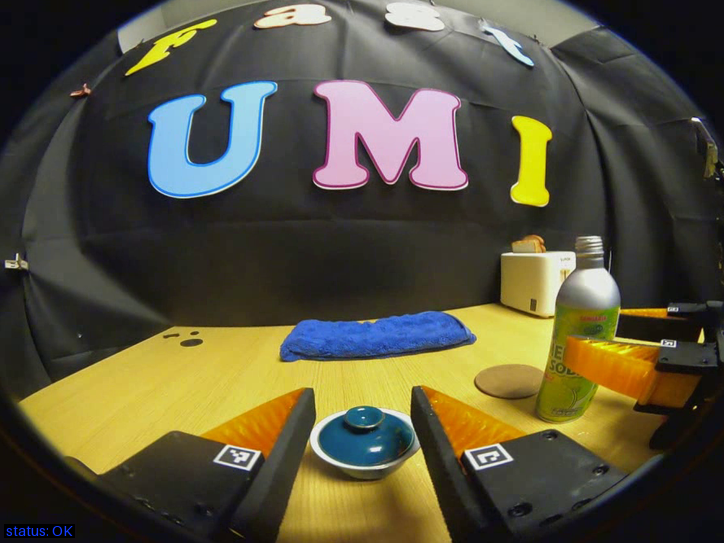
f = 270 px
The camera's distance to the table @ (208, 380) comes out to 0.29 meters.
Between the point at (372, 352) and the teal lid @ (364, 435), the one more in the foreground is the teal lid @ (364, 435).
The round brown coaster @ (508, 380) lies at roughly 0.25 meters from the camera.
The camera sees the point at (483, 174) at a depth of 0.54 meters.
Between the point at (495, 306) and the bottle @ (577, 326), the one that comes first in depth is the bottle @ (577, 326).
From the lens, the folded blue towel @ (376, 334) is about 0.41 meters away.
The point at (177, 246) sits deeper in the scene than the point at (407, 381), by 0.20 meters.
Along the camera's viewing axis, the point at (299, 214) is 0.51 meters out.
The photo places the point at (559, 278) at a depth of 0.45 meters.
